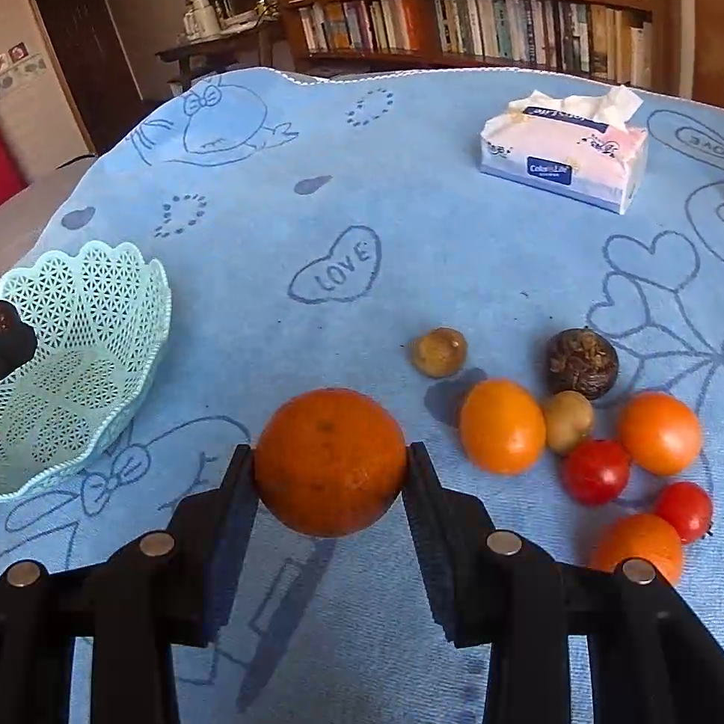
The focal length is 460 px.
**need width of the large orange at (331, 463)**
About 3.7 centimetres, judging by the image.

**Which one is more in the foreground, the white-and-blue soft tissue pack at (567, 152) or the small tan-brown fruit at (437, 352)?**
That would be the small tan-brown fruit.

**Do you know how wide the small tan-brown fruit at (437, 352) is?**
Just about 2.9 centimetres.

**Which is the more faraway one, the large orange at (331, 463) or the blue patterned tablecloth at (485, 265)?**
The blue patterned tablecloth sits farther back.

